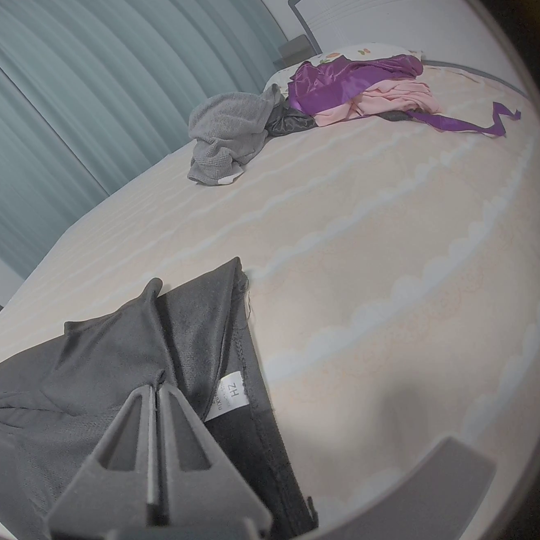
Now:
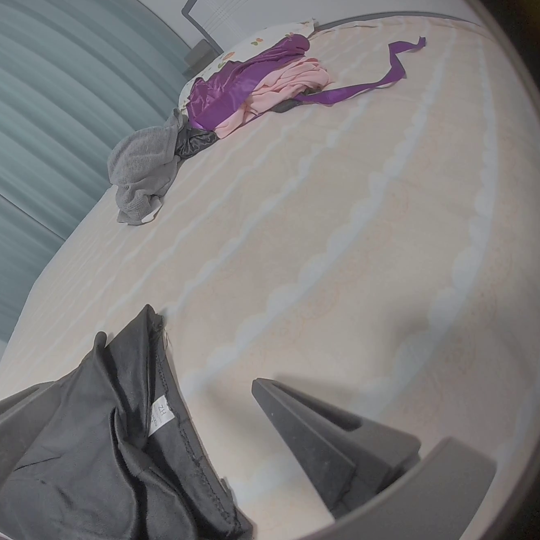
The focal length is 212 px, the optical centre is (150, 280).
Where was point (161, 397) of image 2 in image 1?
[235, 374]
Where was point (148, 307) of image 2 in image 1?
[237, 260]
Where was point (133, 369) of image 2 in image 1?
[199, 330]
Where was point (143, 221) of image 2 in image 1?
[219, 182]
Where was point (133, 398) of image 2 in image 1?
[191, 366]
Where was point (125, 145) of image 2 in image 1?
[215, 102]
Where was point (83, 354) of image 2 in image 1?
[123, 300]
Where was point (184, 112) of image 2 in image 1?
[283, 91]
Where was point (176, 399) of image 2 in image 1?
[256, 381]
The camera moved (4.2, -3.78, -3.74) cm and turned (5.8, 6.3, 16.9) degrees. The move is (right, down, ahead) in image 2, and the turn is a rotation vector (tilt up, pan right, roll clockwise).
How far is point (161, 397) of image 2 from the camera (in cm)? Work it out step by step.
Match in image 1: (235, 374)
Lens distortion: too large to triangulate
Depth ≈ 14.6 cm
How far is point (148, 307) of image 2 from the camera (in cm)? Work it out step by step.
Match in image 1: (237, 260)
Lens distortion: small
Without the rotation = (237, 260) rotated by (-5.8, -6.3, -16.9) degrees = (205, 262)
Shift in x = 205 − 148 = 57 px
Pixels from centre = 205 − 150 = 55 px
Depth = (focal length × move right − pixels from centre × move ahead) / shift = (212 × 4.2 − 55 × (-3.74)) / 57 = (890.4 − (-205.7)) / 57 = 1096.1 / 57 = 19.2 cm
